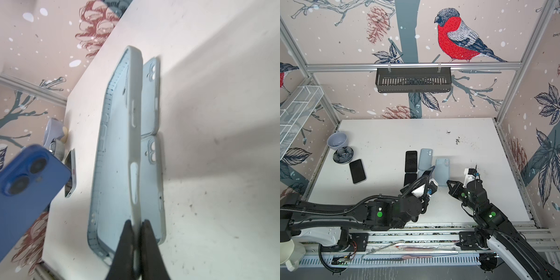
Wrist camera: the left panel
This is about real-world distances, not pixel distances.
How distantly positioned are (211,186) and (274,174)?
59 mm

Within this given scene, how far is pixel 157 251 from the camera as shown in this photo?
2.76 inches

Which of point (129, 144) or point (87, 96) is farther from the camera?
point (87, 96)

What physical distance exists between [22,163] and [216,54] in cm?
25.1

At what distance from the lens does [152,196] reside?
242 mm

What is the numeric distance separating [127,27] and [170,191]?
1.470 ft

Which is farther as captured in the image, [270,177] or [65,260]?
[65,260]

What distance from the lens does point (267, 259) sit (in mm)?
137

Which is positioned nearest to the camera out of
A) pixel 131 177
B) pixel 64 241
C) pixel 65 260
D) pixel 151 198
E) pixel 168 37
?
pixel 131 177

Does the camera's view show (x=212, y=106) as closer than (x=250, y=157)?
No

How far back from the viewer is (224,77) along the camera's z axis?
20.0 cm

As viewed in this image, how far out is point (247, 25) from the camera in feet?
0.628

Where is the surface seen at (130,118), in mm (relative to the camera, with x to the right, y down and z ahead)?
(-6, -13, 103)

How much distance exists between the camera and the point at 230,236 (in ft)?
0.524

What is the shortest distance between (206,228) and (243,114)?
0.125 m

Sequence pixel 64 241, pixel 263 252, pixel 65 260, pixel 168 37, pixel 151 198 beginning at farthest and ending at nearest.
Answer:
pixel 64 241
pixel 65 260
pixel 168 37
pixel 151 198
pixel 263 252

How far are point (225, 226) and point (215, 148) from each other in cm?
7.9

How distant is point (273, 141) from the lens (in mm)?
150

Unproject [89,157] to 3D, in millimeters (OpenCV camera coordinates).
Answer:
(-149, 49, 463)

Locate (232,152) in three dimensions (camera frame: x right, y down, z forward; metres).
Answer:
(0.101, 0.013, 0.175)

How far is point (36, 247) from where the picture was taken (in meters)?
0.654

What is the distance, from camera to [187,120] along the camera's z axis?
0.750 ft

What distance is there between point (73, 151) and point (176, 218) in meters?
0.478
